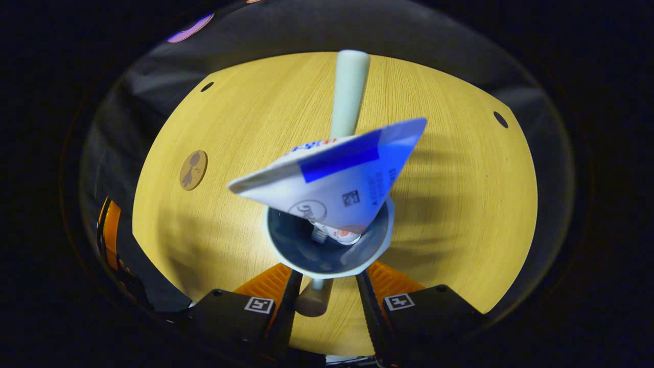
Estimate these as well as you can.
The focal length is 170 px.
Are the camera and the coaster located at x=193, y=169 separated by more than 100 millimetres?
Yes.
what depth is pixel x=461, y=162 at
181 millimetres.
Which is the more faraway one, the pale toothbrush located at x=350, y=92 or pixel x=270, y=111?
Pixel x=270, y=111.
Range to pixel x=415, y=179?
185 millimetres.
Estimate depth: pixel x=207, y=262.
188 millimetres.
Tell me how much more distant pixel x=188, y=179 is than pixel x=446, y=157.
36 millimetres.
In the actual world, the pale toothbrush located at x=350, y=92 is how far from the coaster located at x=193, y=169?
310 millimetres.
